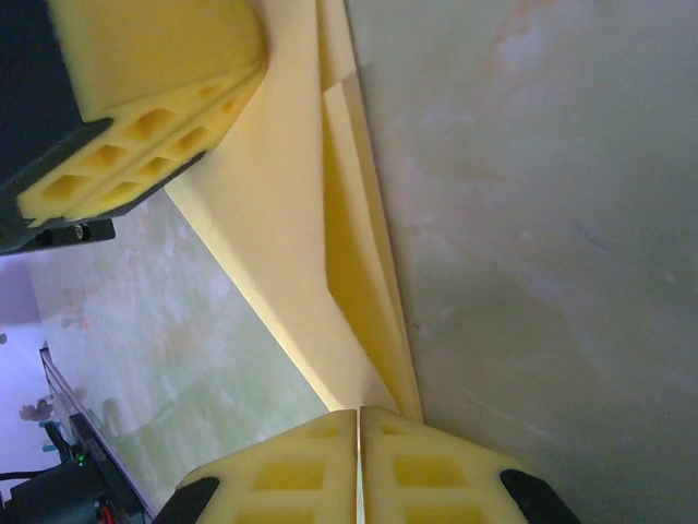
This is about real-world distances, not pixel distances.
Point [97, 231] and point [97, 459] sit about 323 millimeters from each other.
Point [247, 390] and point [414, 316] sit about 81 millimeters from each other.
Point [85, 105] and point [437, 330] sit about 72 millimeters from each other.
